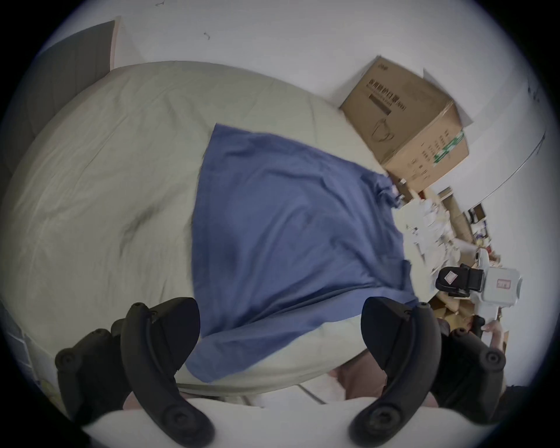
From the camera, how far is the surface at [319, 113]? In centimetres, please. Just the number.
61.4
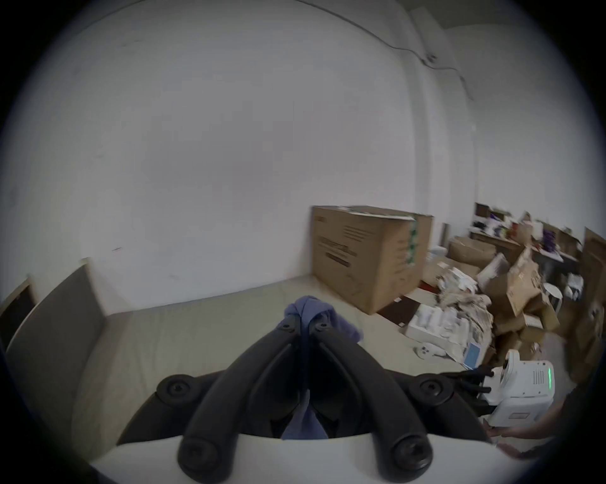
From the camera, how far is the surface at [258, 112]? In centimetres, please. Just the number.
87.2
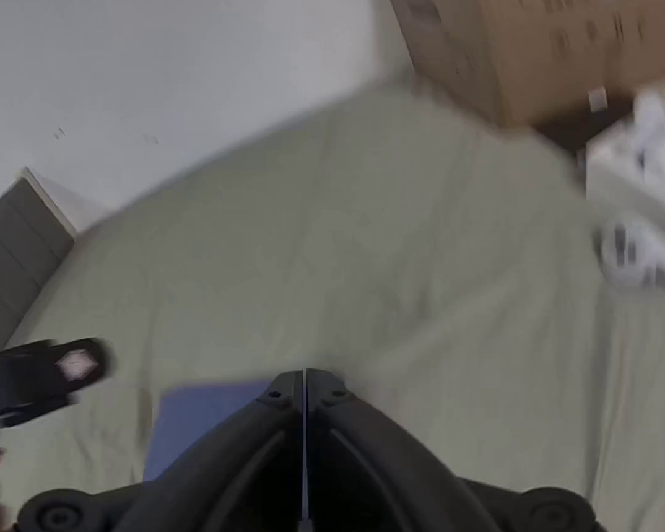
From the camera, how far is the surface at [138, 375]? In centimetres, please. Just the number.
48.4
